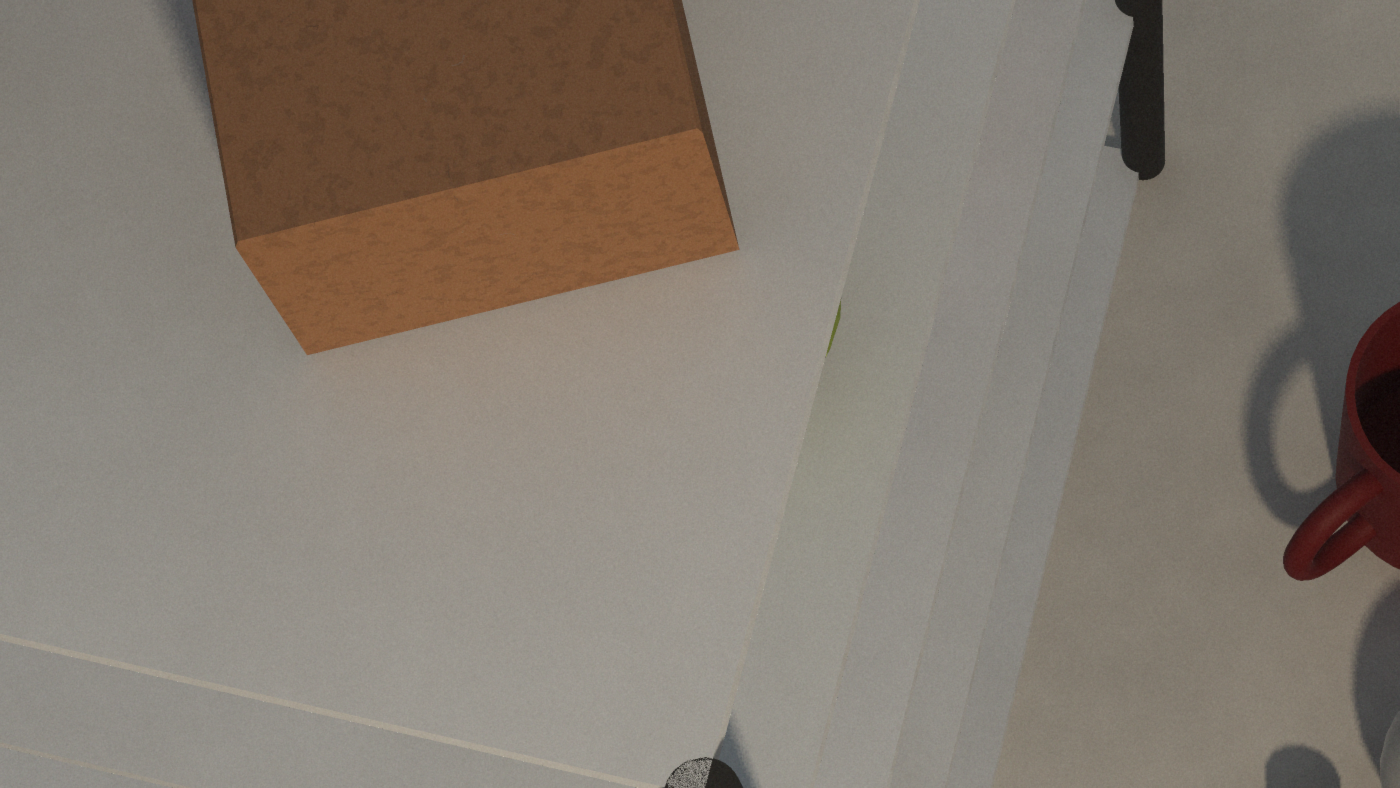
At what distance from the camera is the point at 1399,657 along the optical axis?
123.7 centimetres

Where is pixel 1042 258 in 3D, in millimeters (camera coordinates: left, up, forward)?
(-110, 44, 1156)

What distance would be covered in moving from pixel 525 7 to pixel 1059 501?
595 millimetres

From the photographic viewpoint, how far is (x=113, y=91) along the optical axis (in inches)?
30.65

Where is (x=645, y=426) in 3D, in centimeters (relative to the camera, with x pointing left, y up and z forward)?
(1.1, -0.7, 73.7)

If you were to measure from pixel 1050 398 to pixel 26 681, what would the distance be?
1.644ft

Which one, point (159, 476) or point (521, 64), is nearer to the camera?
point (521, 64)

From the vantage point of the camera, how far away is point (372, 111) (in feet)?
2.295

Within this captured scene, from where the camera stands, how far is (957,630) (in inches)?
44.03

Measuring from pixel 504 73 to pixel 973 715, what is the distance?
58.6 centimetres

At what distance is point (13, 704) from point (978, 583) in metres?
0.357

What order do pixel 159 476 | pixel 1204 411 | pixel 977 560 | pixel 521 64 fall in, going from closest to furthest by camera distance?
pixel 521 64 < pixel 159 476 < pixel 977 560 < pixel 1204 411

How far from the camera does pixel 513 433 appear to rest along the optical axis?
74.0 cm

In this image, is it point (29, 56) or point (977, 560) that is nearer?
point (29, 56)

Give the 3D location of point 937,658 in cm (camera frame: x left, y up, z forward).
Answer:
(-7.4, -8.2, 111.6)

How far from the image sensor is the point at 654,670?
71.9 centimetres

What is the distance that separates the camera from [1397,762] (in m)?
1.173

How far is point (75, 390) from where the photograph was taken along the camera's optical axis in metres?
0.756

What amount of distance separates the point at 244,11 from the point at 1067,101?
50.9 cm

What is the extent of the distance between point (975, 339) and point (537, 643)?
31.5cm

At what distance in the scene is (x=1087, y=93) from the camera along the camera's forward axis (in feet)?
3.851

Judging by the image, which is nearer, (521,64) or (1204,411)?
(521,64)

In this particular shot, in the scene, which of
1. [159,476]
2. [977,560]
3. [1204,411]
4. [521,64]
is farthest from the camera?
[1204,411]
